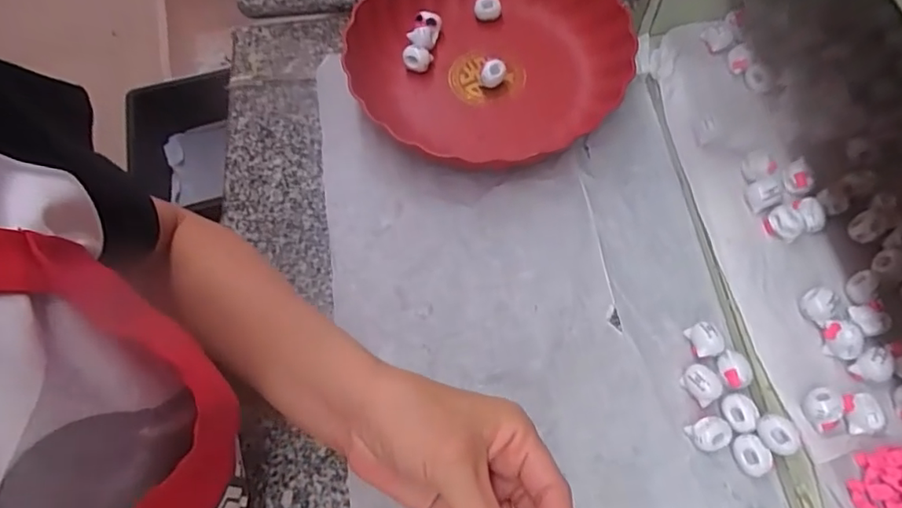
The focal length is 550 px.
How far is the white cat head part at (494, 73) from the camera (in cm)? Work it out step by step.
Edges: (493, 58), (493, 88)
True size ≈ 2.7 cm
Apparent size = 88 - 58 = 30 px
Depth = focal length · true size / apparent size = 550 · 2.7 / 30 = 49.5 cm
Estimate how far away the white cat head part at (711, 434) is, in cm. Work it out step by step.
Edges: (693, 443), (728, 424)
True size ≈ 2.7 cm
Apparent size = √((728 - 693)² + (443 - 424)²) = 40 px
Depth = focal length · true size / apparent size = 550 · 2.7 / 40 = 37.1 cm
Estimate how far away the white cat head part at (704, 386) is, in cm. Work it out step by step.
Edges: (688, 366), (717, 399)
True size ≈ 3.0 cm
Apparent size = √((717 - 688)² + (399 - 366)²) = 44 px
Depth = focal length · true size / apparent size = 550 · 3.0 / 44 = 37.5 cm
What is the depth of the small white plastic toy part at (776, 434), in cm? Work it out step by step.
Edges: (758, 434), (799, 434)
True size ≈ 2.7 cm
Apparent size = 799 - 758 = 41 px
Depth = focal length · true size / apparent size = 550 · 2.7 / 41 = 36.2 cm
